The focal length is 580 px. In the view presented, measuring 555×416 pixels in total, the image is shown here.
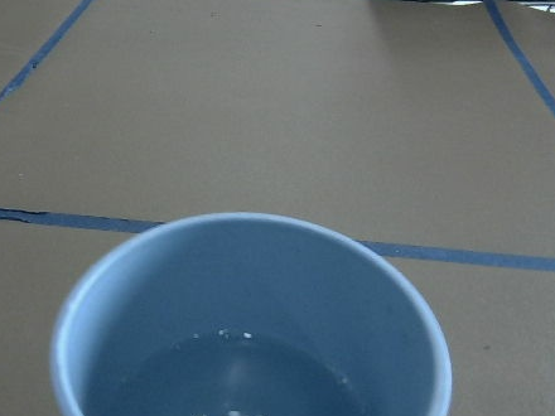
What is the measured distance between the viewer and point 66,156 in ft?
1.145

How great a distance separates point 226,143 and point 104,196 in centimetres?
9.3

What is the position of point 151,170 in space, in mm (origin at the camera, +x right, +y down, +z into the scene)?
(-75, -22, 345)

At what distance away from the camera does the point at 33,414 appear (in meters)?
0.210

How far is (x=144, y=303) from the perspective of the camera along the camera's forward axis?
143 mm

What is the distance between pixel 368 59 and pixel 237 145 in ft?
0.600

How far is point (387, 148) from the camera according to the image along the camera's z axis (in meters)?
0.390

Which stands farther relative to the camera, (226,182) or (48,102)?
(48,102)

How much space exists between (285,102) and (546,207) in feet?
0.607

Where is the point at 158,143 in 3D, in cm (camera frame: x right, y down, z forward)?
(-7.6, -4.2, 37.1)

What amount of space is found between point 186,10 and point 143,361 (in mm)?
475

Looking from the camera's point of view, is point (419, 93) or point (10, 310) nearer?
point (10, 310)

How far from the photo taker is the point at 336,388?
6.17 inches

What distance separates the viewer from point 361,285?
0.139 m

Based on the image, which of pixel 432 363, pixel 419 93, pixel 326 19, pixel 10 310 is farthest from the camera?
pixel 326 19

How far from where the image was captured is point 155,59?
470 mm

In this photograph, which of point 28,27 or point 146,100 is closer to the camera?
point 146,100

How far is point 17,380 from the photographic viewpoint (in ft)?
0.726

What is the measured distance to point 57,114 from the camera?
15.34 inches

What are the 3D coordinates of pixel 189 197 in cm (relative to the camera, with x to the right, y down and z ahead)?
(-5.0, -0.6, 32.7)

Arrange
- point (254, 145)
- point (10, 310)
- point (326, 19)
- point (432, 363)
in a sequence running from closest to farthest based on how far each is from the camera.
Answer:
1. point (432, 363)
2. point (10, 310)
3. point (254, 145)
4. point (326, 19)

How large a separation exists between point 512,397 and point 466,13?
18.63 inches

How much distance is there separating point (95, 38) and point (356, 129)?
246 millimetres
